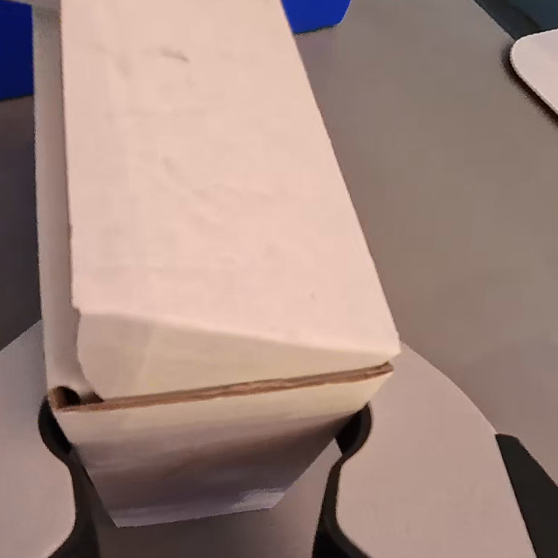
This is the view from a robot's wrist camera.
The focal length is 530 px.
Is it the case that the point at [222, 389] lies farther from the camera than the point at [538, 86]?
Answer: No.
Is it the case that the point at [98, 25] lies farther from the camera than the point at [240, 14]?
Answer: No.
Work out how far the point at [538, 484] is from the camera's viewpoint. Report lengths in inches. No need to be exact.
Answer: 3
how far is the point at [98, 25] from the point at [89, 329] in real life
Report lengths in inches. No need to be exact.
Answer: 2
